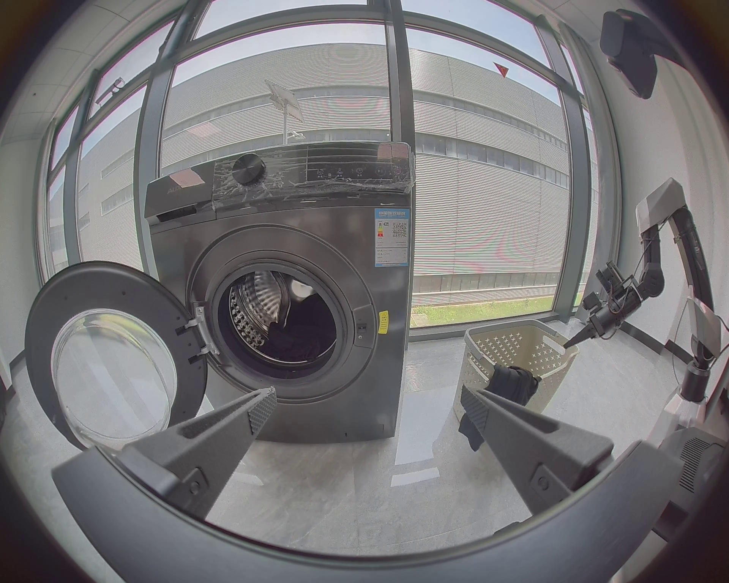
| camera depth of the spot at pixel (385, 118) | 0.786 m |
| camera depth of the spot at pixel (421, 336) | 1.146 m |
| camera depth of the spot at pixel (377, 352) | 0.443 m |
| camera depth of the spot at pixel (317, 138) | 0.799 m |
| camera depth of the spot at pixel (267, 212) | 0.322 m |
